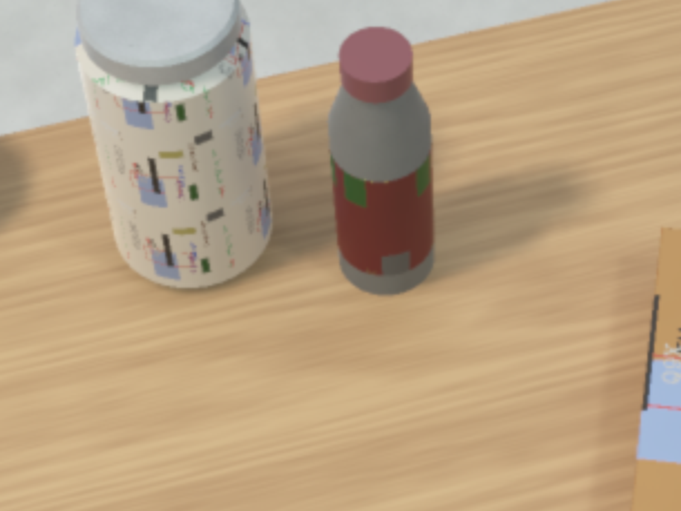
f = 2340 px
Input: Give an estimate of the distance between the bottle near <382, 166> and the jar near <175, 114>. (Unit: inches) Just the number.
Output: 3.5
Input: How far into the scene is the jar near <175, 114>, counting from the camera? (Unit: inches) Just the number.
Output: 37.4
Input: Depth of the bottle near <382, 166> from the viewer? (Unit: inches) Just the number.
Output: 38.2
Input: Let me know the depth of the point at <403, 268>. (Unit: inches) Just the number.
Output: 40.5
